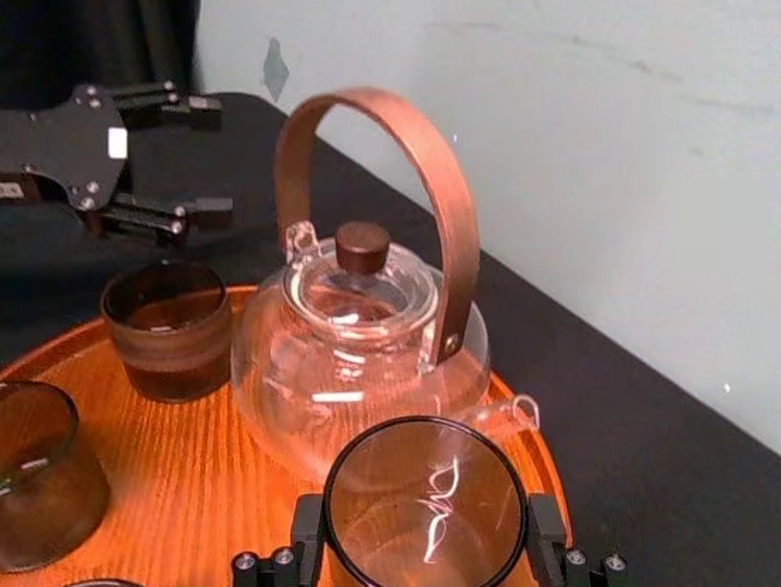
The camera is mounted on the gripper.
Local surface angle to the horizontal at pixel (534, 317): 0°
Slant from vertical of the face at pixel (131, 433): 90°
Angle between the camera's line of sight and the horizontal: 35°
